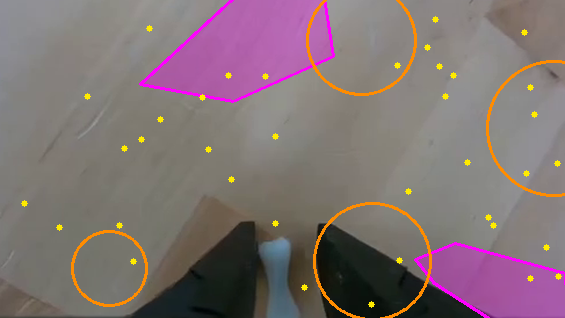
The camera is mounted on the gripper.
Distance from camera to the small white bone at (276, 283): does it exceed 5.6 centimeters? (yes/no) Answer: yes
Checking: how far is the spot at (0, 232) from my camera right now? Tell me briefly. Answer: Around 8.4 centimeters.
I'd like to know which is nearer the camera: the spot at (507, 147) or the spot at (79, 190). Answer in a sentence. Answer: The nearer one is the spot at (79, 190).
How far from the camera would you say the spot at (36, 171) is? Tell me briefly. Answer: About 8.5 centimeters.
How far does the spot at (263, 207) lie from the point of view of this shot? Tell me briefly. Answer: About 9.7 centimeters from the camera.
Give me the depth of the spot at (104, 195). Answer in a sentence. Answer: It's 8.9 centimeters away.
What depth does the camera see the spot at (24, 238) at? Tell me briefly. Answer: Roughly 8.5 centimeters from the viewpoint.
